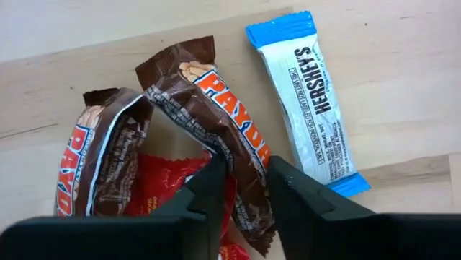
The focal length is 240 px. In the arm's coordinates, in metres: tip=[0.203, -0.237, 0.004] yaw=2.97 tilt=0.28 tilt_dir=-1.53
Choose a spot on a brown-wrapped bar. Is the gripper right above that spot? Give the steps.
Brown-wrapped bar: pixel (215, 130)
Going straight down, the gripper lands at: (251, 168)
Gap right in the image ≈ -0.015 m
Gap up in the image ≈ 0.020 m
Image right, in the arm's axes = (cos(yaw), sin(yaw)) = (cos(2.97), sin(2.97)) = (-0.985, 0.171)
Image up, in the arm's axes = (-sin(yaw), cos(yaw)) = (-0.171, -0.985)
Move = gap right × image right + gap up × image up = -0.015 × (-0.985, 0.171) + 0.020 × (-0.171, -0.985) = (0.011, -0.022) m
Goal = tip + move = (0.203, -0.237) + (0.011, -0.022) = (0.214, -0.259) m
Length of the move = √(0.011² + (-0.022)²) = 0.025 m
Lined up (within 0.02 m)? 0.025 ≥ 0.02, so no
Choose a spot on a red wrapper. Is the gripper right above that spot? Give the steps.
Red wrapper: pixel (162, 189)
Going straight down, the gripper lands at: (251, 168)
Gap right in the image ≈ -0.041 m
Gap up in the image ≈ -0.009 m
Image right, in the arm's axes = (cos(yaw), sin(yaw)) = (cos(2.97), sin(2.97)) = (-0.985, 0.171)
Image up, in the arm's axes = (-sin(yaw), cos(yaw)) = (-0.171, -0.985)
Move = gap right × image right + gap up × image up = -0.041 × (-0.985, 0.171) + (-0.009) × (-0.171, -0.985) = (0.042, 0.002) m
Goal = tip + move = (0.203, -0.237) + (0.042, 0.002) = (0.245, -0.235) m
Length of the move = √(0.042² + 0.002²) = 0.042 m
Lined up (within 0.02 m)? 0.042 ≥ 0.02, so no
